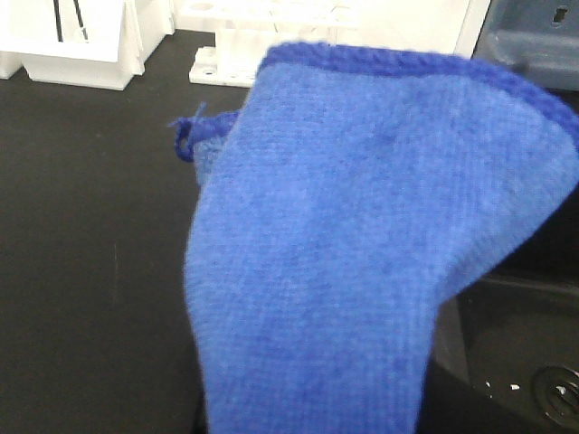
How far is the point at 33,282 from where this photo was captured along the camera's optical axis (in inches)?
14.58

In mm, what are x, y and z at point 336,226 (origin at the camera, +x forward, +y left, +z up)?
(86, -9, -5)

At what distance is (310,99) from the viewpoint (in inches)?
3.88

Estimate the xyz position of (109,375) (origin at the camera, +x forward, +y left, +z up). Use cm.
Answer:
(31.7, 12.6, -12.2)

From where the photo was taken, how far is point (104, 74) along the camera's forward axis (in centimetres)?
57.6

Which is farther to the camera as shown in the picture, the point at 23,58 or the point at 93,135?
the point at 23,58

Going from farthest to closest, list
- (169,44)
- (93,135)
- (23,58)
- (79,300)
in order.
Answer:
1. (169,44)
2. (23,58)
3. (93,135)
4. (79,300)

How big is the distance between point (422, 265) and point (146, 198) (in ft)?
1.328

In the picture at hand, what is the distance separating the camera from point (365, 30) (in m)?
0.712

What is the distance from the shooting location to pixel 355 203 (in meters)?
0.088

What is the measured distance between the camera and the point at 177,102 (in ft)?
1.907

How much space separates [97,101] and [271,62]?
0.534 m

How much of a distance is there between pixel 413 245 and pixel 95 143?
49.7 cm

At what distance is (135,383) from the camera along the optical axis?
0.314 m

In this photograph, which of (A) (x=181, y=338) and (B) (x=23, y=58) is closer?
(A) (x=181, y=338)

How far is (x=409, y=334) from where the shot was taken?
0.077 m

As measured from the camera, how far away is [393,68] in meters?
0.100

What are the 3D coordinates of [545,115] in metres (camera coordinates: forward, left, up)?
(0.090, -0.051, 0.017)

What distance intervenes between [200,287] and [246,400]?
0.021 metres

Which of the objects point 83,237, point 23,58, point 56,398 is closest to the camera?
point 56,398

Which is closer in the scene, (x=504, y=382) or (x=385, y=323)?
(x=385, y=323)

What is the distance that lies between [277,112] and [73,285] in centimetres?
33.6
